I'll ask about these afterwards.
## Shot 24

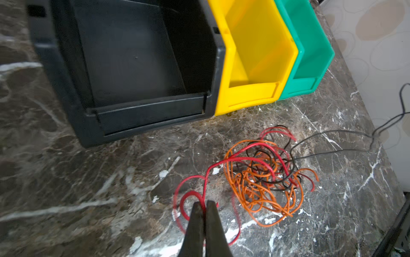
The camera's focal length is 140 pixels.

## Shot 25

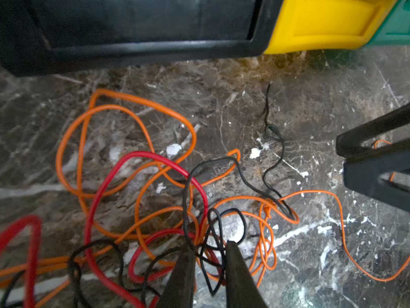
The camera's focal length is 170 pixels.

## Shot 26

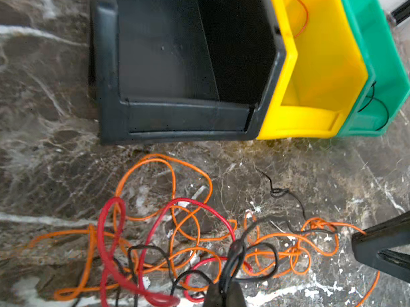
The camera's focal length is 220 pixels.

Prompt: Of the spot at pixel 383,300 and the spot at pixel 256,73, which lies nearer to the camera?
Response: spot at pixel 256,73

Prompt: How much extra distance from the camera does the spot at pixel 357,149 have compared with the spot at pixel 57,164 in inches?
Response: 6.9

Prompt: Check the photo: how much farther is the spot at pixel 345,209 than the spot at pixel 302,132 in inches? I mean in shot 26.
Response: 2.0

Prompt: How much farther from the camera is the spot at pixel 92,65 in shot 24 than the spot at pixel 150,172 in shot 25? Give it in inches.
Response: 1.7

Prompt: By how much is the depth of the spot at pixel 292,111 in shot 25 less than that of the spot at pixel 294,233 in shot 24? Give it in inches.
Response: 2.1

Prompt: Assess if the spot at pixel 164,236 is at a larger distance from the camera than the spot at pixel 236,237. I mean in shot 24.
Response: no

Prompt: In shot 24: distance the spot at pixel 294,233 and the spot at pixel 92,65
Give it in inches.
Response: 12.6

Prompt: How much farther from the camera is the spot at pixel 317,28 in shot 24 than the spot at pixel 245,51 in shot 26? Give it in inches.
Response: 2.5

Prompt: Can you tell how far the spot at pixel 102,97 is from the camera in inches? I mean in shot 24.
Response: 5.6

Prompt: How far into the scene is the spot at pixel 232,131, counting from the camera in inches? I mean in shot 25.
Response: 5.0

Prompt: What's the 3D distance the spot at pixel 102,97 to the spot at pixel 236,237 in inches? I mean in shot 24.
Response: 8.0

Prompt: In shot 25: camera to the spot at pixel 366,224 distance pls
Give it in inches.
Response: 7.3

